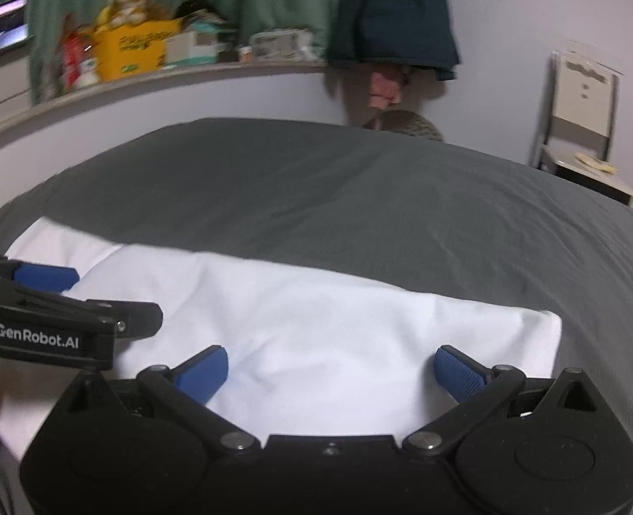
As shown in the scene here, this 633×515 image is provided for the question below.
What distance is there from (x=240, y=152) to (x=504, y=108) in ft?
4.75

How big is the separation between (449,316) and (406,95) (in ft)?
5.37

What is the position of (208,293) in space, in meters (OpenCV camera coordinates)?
(-0.057, 0.019, 0.161)

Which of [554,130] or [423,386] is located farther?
[554,130]

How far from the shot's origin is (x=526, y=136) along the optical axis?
50.01 inches

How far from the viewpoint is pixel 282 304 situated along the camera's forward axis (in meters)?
0.15

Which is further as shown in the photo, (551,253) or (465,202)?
(465,202)

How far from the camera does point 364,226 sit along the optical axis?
0.867ft

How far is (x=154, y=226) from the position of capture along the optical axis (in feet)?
0.87

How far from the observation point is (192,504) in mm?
39

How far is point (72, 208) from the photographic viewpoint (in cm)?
31.5

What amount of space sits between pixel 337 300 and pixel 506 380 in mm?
96

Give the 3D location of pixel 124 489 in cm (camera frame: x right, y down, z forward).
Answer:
(-3.6, 4.2, 3.9)

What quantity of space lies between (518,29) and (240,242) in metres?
1.69

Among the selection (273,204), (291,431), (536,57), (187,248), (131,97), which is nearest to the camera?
(291,431)

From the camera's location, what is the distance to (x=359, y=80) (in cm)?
140.4

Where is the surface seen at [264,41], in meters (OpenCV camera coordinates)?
(-0.230, -0.912, 1.111)

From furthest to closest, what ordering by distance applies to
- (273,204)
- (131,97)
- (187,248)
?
(131,97) > (273,204) > (187,248)

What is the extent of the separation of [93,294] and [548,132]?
5.508 feet

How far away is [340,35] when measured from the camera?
106.5 centimetres

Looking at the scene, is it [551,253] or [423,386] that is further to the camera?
[551,253]

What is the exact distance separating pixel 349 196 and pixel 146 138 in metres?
0.53

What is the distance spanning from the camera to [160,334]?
5.56 inches
